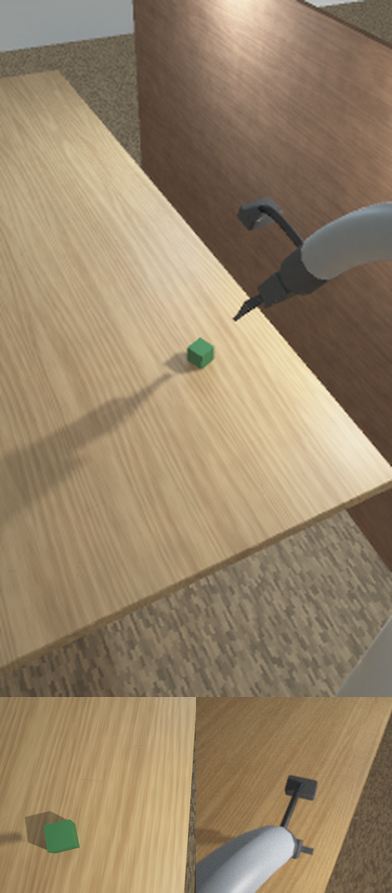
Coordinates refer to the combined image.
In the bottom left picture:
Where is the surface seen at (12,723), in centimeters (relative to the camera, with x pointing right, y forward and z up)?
(-16.0, 39.9, 13.3)

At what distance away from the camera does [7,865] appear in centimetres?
31.8

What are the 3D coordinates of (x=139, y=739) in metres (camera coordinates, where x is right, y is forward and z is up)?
(0.075, 0.364, 0.099)

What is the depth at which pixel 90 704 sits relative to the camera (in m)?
0.397

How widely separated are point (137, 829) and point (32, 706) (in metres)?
0.306

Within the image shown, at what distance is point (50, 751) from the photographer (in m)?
0.373

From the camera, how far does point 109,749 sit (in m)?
0.363

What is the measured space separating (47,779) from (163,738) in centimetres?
21.5

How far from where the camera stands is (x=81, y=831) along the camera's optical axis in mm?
323

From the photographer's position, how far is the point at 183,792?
32.7 cm

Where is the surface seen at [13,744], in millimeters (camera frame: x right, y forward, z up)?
(-153, 384, 91)

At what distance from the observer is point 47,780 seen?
0.356 meters

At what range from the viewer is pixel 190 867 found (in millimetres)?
1083

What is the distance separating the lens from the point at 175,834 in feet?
1.009
